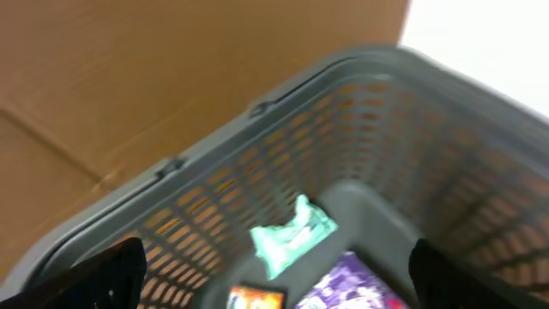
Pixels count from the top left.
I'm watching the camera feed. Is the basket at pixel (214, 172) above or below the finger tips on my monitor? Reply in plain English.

In the image, the basket at pixel (214, 172) is above the finger tips.

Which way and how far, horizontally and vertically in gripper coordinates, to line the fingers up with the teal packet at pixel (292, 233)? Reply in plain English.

The alignment correction needed for the teal packet at pixel (292, 233) in the gripper's own frame is 2.3cm to the right and 21.5cm down.

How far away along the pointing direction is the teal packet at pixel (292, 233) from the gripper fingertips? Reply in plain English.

Ignoring sideways offset, the teal packet at pixel (292, 233) is ahead of the fingertips along the gripper's axis by 25.0cm.

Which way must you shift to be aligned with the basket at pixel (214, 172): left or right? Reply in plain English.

To line up with the basket at pixel (214, 172), the gripper must shift left.

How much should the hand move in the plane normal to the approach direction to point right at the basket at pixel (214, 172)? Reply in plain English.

The sideways and vertical offset from the gripper's axis to the basket at pixel (214, 172) is 6.1cm to the left and 6.5cm down.

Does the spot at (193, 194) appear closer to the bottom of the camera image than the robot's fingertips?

No.

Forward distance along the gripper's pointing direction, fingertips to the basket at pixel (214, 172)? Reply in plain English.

Along the gripper's pointing direction, the basket at pixel (214, 172) lies ahead of the fingertips by 17.1cm.

